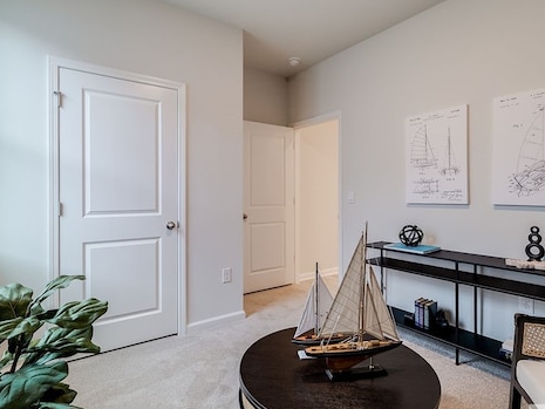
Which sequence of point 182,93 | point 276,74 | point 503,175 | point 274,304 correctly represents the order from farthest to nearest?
point 276,74, point 274,304, point 182,93, point 503,175

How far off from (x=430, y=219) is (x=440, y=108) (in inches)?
35.9

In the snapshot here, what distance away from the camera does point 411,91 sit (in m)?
2.89

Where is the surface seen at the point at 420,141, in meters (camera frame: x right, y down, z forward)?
(1.26, -0.54, 2.82)

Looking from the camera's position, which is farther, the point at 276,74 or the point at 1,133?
the point at 276,74

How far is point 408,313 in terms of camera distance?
284 cm

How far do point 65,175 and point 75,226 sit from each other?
14.3 inches

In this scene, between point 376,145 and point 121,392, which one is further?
point 376,145

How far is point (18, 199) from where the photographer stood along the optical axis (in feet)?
7.03

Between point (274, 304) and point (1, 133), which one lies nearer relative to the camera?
point (1, 133)

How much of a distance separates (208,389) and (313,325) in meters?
0.93

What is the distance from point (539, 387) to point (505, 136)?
166 centimetres

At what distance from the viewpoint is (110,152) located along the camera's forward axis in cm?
245

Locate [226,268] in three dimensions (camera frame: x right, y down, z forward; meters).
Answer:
(-0.42, 0.59, 3.04)

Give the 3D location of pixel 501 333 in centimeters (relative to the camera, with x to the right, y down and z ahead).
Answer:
(162, 92, 235)

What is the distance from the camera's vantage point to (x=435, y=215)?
2.75 m

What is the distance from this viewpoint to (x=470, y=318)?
8.26 ft

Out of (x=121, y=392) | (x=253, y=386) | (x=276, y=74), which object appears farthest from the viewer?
(x=276, y=74)

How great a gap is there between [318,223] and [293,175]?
808 mm

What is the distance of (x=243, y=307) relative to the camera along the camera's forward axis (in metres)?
3.25

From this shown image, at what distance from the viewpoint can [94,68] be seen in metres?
2.37

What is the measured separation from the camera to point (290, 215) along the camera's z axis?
4.27 meters

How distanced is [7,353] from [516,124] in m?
2.88
